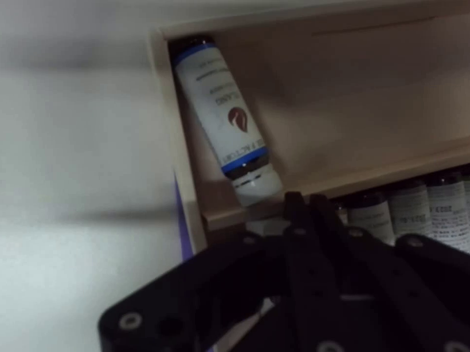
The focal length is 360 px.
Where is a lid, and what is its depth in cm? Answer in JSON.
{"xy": [257, 185], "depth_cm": 16.8}
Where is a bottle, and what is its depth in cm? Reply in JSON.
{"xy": [200, 67], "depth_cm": 15.9}
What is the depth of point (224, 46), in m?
0.182
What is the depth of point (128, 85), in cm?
18.0
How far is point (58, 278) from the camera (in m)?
0.177
